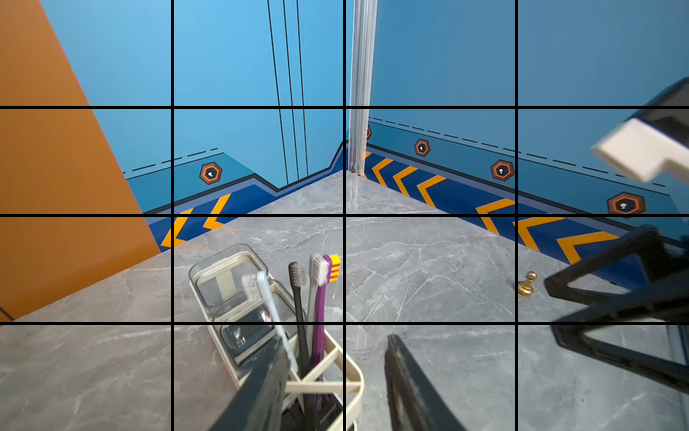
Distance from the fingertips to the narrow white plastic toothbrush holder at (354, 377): fourteen centimetres.
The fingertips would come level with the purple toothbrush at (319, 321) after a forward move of nine centimetres.
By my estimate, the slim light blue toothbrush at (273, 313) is nineteen centimetres from the camera.
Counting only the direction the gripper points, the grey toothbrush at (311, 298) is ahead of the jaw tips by nine centimetres.
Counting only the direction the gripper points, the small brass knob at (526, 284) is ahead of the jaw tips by twenty-four centimetres.
